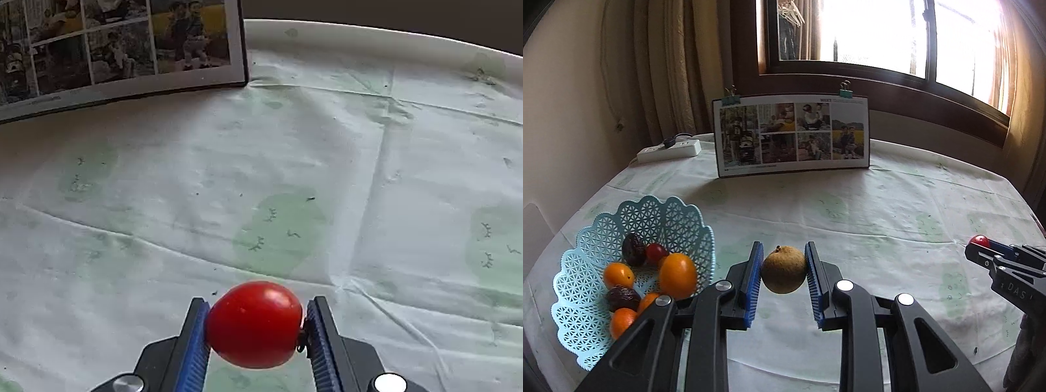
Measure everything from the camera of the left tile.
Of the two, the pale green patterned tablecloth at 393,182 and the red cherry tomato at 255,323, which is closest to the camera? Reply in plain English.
Of the pale green patterned tablecloth at 393,182 and the red cherry tomato at 255,323, nearest the camera position is the red cherry tomato.

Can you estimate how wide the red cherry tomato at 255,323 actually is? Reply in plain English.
The width across the red cherry tomato at 255,323 works out to 2.7 centimetres.

